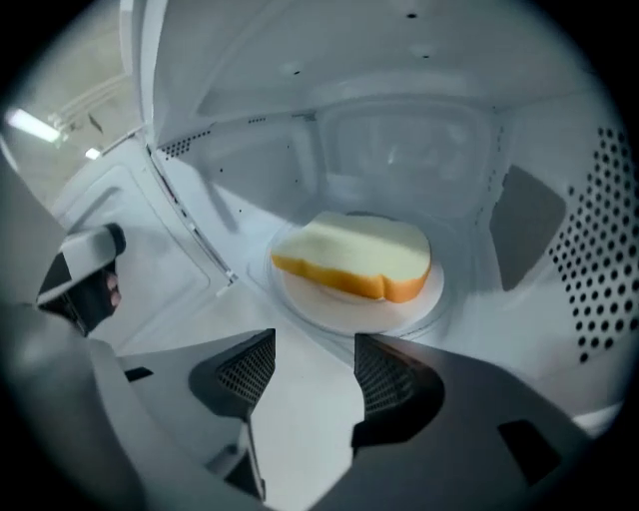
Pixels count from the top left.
Which of the two, the spot at [255, 135] or the spot at [214, 157], is further from the camera?
[1] the spot at [255, 135]
[2] the spot at [214, 157]
1
How far apart are the spot at [187, 300] and the spot at [255, 135] in real space, point to point?
[1] 21.9in
[2] 10.5in
2
What's the distance from my viewpoint to the spot at [196, 169]?
[1] 2.9in
[2] 5.0in
[3] 1.7in
[4] 8.6in
2
